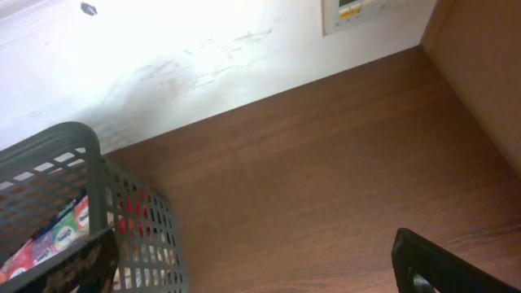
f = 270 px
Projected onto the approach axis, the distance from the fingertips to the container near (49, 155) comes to 27.3 cm.
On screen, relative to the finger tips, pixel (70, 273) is lower.
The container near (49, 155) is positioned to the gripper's left.
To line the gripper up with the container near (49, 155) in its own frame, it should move 31.2 cm left and 10.3 cm down.
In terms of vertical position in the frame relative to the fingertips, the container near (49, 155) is further up.
